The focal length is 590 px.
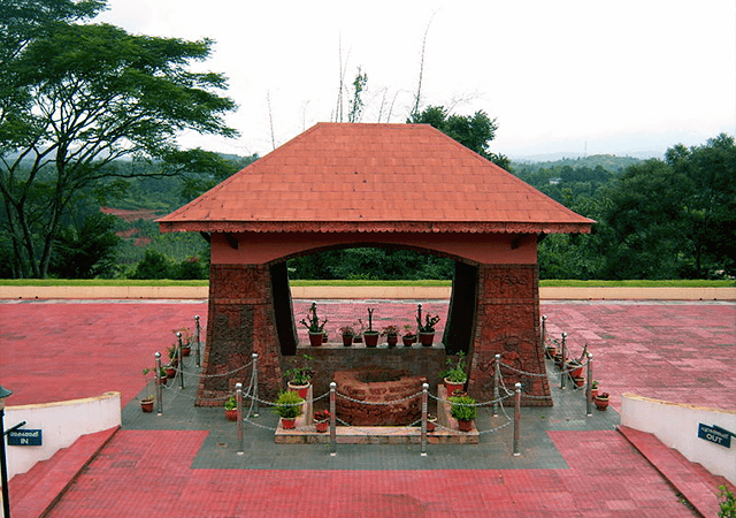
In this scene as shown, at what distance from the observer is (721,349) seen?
51.0 ft

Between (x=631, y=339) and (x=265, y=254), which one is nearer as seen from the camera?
(x=265, y=254)

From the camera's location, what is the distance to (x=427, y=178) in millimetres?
10805

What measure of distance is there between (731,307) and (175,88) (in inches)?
872

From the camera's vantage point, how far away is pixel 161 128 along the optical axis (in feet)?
80.5

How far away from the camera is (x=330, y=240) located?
10477 millimetres

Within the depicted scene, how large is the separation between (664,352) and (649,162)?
14144 millimetres

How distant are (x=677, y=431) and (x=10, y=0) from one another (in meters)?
26.7

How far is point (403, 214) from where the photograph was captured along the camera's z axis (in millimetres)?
9977

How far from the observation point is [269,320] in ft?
35.1

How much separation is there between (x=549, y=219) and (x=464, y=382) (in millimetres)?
3263

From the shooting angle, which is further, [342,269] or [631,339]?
[342,269]

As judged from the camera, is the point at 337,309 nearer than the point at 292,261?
Yes

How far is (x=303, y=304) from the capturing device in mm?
20938

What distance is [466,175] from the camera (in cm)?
1092

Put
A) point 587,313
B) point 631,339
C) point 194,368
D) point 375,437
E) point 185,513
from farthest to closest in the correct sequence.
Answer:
point 587,313
point 631,339
point 194,368
point 375,437
point 185,513

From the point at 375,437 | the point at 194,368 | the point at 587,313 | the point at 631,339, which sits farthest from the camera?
the point at 587,313

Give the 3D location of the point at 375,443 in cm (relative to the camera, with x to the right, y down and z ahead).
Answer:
(12, 297, 945)

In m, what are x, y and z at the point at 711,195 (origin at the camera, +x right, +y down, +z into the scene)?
(15.03, -2.79, 25.72)

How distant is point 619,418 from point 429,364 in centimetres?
363

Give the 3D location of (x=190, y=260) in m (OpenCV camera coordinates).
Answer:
(-8.38, 0.08, 27.72)

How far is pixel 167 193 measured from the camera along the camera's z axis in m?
51.6

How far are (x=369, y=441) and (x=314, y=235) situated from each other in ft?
12.0
